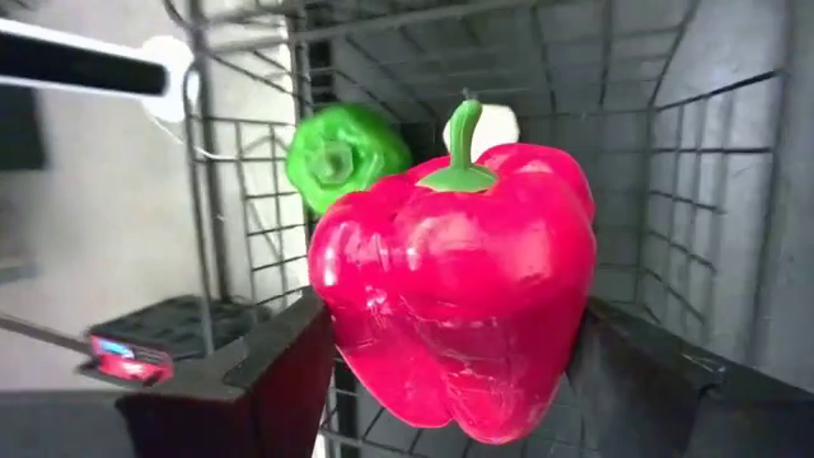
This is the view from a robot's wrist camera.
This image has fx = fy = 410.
Q: I need to center on the green pepper at (344, 152). Shift left or right?
A: left
Q: Determine whether the garlic at (494, 121) is positioned to the right of the gripper in the frame.
A: Yes.
Q: Still short of the green pepper at (344, 152) after the jaws advance 100 mm straight ahead?
A: Yes.
Q: I want to know the distance between the gripper fingertips and the red bell pepper at (459, 286). Report lengths in millimeters. Digits only.
A: 33
Q: After going 80 mm forward, am I still short of the garlic at (494, 121)?
A: Yes.
